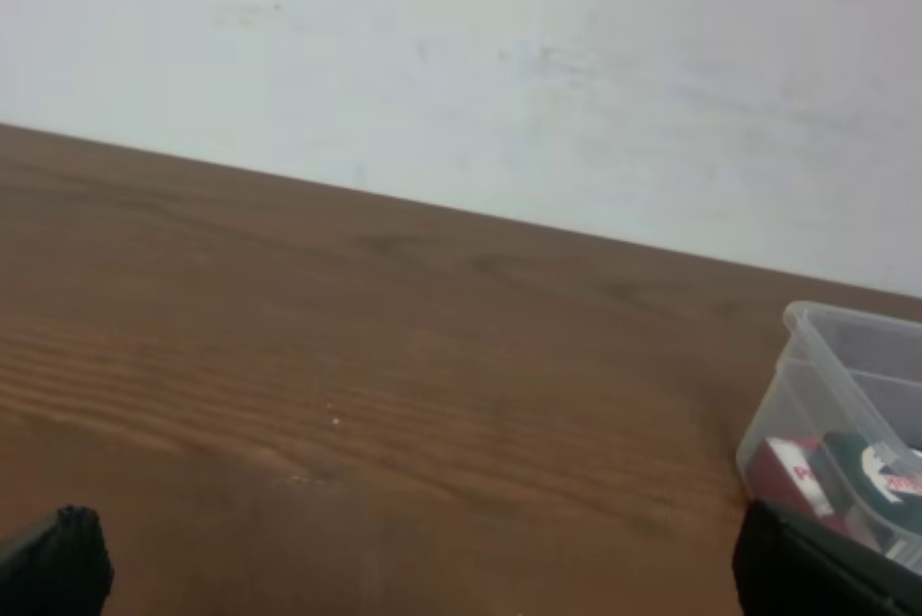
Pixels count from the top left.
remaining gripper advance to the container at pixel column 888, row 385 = 23.4 centimeters
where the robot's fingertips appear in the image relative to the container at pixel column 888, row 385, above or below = below
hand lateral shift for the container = right 26.5 centimeters
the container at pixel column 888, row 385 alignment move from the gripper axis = right 26.5 centimeters, down 12.8 centimeters
